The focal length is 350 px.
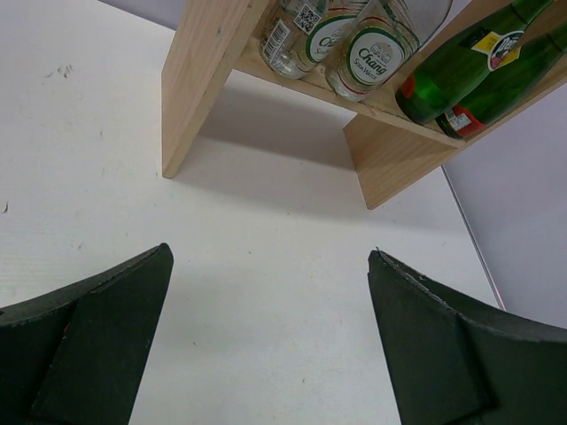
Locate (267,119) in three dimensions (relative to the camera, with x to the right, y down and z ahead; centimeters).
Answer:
(-2.7, -17.2, 62.7)

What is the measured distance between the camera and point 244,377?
40.0 centimetres

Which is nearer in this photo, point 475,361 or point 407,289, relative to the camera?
point 475,361

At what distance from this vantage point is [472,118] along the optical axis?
0.452 meters

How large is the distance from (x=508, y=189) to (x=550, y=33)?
53.4cm

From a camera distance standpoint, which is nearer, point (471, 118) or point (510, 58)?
point (510, 58)

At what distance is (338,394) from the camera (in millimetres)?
454

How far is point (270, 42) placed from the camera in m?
0.315

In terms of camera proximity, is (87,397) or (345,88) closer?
(87,397)

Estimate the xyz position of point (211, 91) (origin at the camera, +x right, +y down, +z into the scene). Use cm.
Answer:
(-7.0, -12.2, 34.3)

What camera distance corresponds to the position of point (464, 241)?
80.5 centimetres

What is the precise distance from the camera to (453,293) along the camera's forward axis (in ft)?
0.313

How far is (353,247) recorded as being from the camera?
1.954ft

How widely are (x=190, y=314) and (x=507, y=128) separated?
876mm

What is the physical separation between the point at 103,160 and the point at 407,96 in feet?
1.274

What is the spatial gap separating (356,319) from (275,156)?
0.972ft

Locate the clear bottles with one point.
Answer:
(345,40)

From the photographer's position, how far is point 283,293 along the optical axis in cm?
48.1
